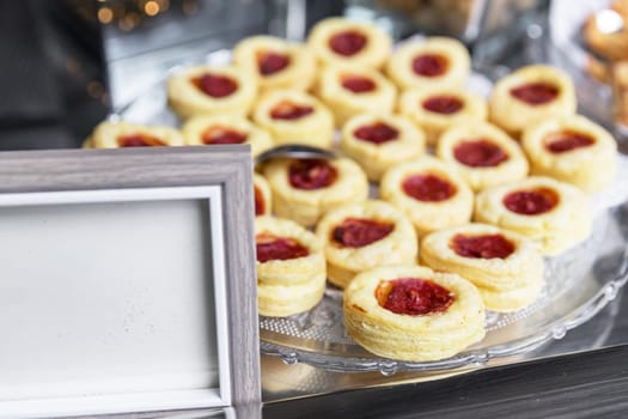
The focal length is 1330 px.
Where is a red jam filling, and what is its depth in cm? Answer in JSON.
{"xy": [413, 296], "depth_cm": 52.2}
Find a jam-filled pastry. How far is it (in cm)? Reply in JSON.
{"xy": [413, 313], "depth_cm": 51.5}
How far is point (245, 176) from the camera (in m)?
0.451
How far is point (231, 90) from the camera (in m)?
0.674
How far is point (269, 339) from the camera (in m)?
0.528
